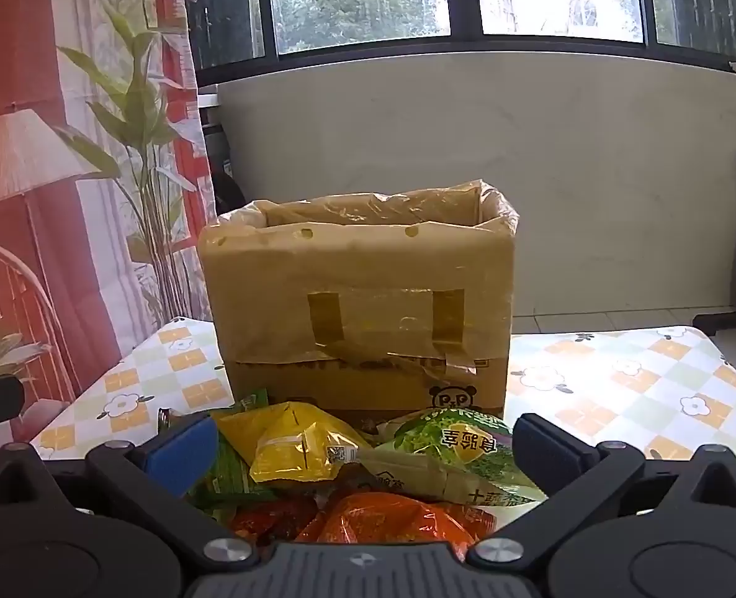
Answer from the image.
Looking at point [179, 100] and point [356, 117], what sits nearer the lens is point [179, 100].
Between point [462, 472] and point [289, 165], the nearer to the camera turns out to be point [462, 472].
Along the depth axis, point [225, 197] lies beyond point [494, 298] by 1.1 m.
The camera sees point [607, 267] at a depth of 1.6 m.
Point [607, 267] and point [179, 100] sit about 1.5 m from each other.
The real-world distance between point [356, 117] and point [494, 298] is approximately 1.3 m.
